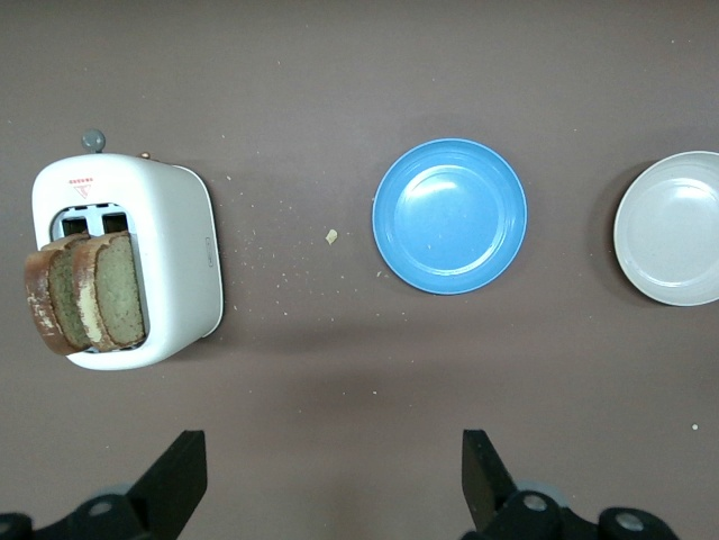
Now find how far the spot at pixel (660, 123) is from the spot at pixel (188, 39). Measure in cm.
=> 62.6 cm
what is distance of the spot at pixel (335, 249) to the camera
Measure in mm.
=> 593 mm
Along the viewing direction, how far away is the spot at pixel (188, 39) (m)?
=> 0.564 m
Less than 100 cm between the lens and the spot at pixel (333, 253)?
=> yes
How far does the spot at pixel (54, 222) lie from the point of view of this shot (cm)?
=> 43.4 cm
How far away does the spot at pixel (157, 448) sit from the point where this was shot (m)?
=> 0.634 m
